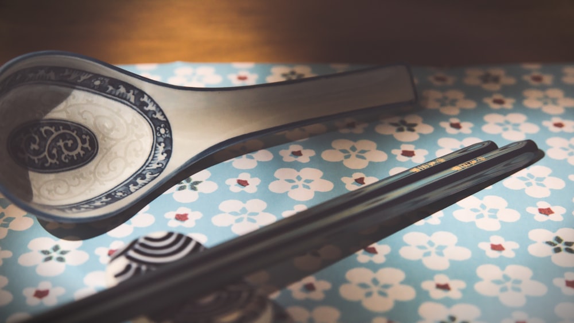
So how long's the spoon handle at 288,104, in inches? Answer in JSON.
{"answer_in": 3.1}
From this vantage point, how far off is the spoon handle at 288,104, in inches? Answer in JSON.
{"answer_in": 10.0}
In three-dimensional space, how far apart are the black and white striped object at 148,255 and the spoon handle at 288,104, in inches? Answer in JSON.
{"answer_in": 3.1}
